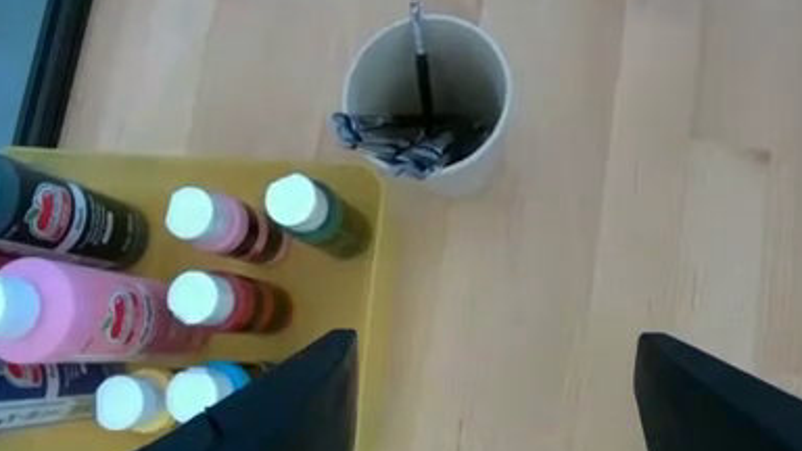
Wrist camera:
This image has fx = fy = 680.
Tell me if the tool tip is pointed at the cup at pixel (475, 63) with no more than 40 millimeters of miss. yep
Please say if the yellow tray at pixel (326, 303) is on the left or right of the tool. left
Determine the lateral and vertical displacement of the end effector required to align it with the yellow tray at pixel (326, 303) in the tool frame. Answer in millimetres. 79 millimeters to the left, 129 millimeters down
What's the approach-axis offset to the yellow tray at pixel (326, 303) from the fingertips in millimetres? 296 millimeters
